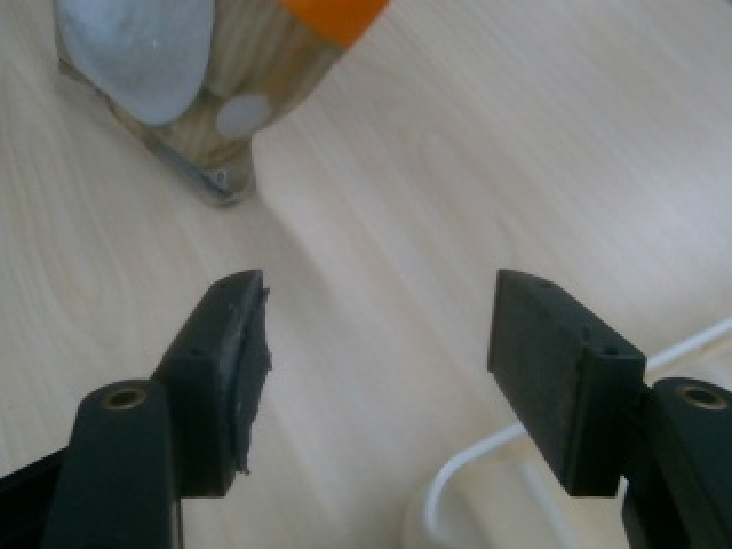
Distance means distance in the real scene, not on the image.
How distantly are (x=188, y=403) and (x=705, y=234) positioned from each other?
314mm

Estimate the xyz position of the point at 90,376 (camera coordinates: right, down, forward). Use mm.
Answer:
(-110, 41, 190)

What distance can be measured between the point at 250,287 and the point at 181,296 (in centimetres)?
13.5

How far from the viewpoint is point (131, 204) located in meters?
0.230

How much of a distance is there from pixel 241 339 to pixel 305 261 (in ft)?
0.509

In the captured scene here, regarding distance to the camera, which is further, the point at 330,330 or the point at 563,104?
the point at 563,104

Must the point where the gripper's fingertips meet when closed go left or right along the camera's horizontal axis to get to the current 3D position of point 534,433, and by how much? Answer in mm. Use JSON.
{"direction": "right", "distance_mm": 27}

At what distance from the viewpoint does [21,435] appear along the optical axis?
0.575 ft

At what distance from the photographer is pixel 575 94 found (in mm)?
331

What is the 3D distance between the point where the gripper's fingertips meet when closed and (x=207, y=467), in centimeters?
5.3

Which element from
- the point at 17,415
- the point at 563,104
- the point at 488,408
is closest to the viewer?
the point at 17,415

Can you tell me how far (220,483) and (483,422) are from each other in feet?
0.537

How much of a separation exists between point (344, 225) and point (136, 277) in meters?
0.100

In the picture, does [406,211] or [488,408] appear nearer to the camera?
[488,408]

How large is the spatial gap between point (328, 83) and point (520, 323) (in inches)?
9.48

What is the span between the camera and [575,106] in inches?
12.80

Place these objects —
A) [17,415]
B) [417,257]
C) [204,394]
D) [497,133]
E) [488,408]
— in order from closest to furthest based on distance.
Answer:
[204,394] → [17,415] → [488,408] → [417,257] → [497,133]

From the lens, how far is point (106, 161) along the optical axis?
0.239 m

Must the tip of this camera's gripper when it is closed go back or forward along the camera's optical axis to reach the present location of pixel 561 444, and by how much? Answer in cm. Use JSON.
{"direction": "back", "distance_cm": 3.5}

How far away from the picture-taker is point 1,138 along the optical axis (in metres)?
0.233

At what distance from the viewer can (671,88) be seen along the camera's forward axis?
1.161 feet

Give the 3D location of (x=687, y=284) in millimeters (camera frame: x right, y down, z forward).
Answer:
(169, 5, 273)

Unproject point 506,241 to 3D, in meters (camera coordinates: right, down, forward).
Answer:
(0.072, -0.017, 0.263)

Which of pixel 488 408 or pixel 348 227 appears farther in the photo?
pixel 348 227

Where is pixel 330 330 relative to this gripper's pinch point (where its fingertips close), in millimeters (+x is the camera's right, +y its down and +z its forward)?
(-17, 18, 107)

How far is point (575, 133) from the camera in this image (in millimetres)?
313

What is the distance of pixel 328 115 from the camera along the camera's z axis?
0.282m
